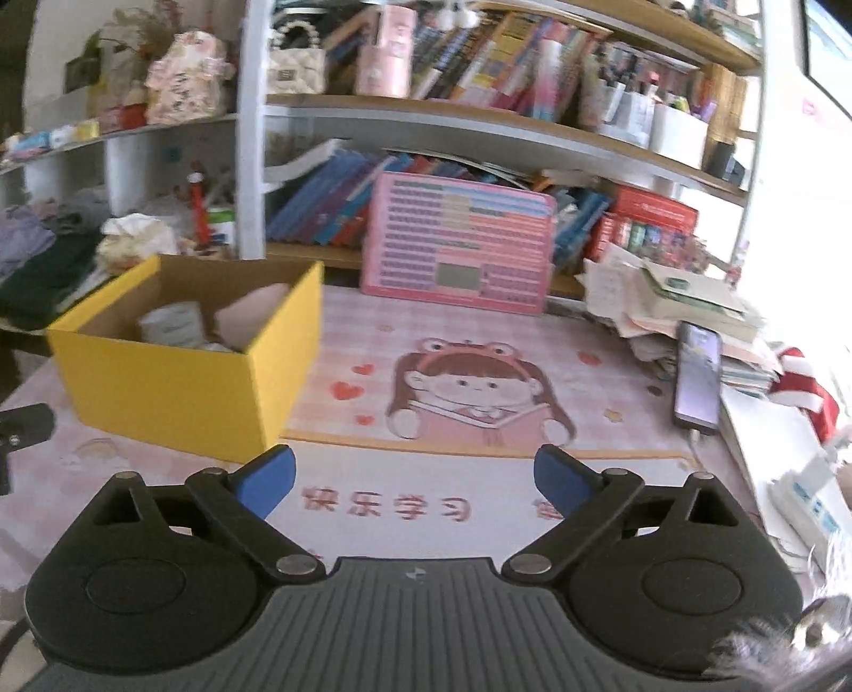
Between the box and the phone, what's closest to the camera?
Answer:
box
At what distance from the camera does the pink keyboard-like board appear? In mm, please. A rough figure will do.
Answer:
648
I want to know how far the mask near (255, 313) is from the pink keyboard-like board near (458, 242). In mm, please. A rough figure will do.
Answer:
374
